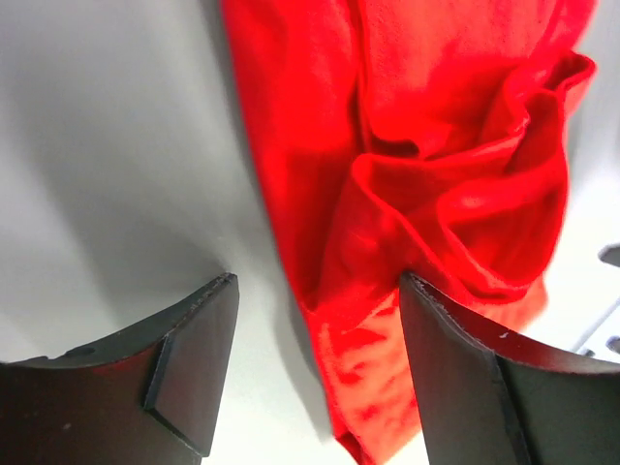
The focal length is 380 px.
**Question:** Give me the range from the camera to pixel [386, 290]. (Unit: cm) Roughly is fine. Answer in JSON.
**Answer:** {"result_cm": 15}

**Question:** Give me the range from the camera to pixel [274, 17]. (Unit: cm) Roughly is fine. Answer in JSON.
**Answer:** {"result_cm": 11}

**Question:** Give me the range from the camera to pixel [407, 410]. (Unit: cm) Roughly is fine. Answer in JSON.
**Answer:** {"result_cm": 21}

**Question:** Give me the range from the camera to pixel [84, 102]. (Unit: cm) Roughly is fine. Answer in JSON.
**Answer:** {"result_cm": 10}

**Question:** Give me the range from the camera to pixel [286, 279]. (Unit: cm) Roughly is fine. Answer in JSON.
**Answer:** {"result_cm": 17}

**Question:** Give me the range from the camera to pixel [374, 346]. (Unit: cm) Roughly is fine. Answer in JSON.
**Answer:** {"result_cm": 18}

**Question:** Give me the direct distance from pixel [374, 346] to pixel [190, 38]. (Unit: cm) Roughly is fine. Answer in JSON.
**Answer:** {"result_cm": 14}

